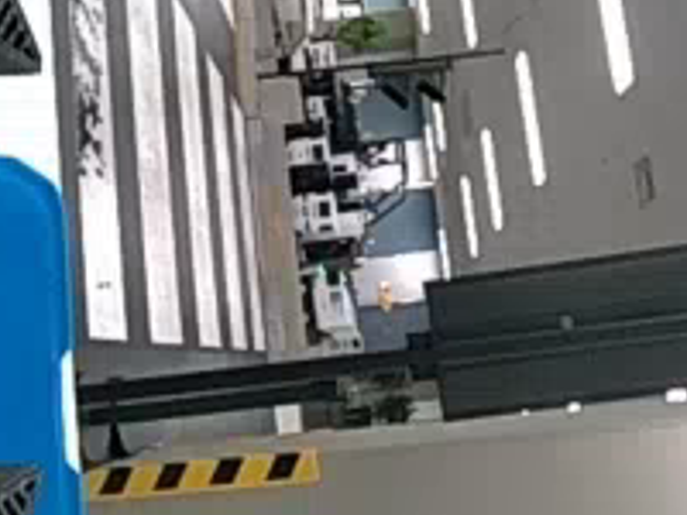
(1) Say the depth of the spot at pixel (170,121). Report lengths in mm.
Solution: Depth: 4208 mm.
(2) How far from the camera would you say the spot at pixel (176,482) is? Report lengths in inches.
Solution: Roughly 95.3 in.
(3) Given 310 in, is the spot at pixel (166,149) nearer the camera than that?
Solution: yes
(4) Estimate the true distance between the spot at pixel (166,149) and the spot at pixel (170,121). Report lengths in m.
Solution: Close to 0.219 m.
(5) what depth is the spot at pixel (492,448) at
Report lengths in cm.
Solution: Close to 239.7 cm.
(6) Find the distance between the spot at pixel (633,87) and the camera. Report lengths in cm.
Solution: The spot at pixel (633,87) sits about 458.8 cm away.
